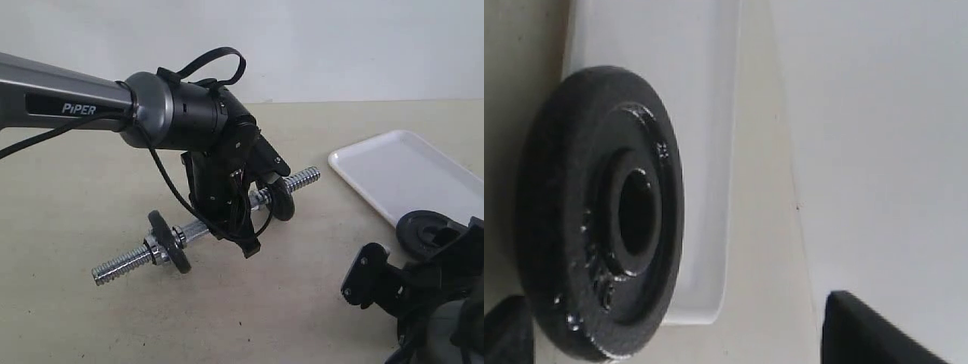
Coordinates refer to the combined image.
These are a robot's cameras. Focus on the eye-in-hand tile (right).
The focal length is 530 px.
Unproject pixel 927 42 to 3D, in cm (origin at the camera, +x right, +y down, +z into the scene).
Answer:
(20.6, -14.3, 57.1)

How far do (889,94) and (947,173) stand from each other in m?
0.14

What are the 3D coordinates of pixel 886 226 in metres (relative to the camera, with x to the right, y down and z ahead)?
(0.224, 0.062, 0.770)

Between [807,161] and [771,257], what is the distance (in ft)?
0.77

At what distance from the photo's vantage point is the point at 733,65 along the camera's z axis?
0.36 metres

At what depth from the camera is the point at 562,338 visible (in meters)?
0.14

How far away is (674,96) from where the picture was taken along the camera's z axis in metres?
0.27

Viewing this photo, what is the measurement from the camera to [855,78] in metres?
0.62

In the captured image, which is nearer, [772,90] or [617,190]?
[617,190]

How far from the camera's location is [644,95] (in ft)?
0.57

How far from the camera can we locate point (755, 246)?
1.481 ft

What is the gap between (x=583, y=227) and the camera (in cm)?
13.6

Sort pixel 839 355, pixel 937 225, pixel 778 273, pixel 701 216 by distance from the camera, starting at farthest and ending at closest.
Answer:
pixel 937 225
pixel 778 273
pixel 701 216
pixel 839 355

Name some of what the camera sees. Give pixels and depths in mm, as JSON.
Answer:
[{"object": "black plate", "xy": [606, 210], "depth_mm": 147}, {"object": "white tray", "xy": [653, 26], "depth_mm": 241}]

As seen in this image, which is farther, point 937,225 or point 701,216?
point 937,225

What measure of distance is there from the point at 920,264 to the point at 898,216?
0.341 ft

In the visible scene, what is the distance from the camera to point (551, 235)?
130 mm

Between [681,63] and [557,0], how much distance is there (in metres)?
0.12
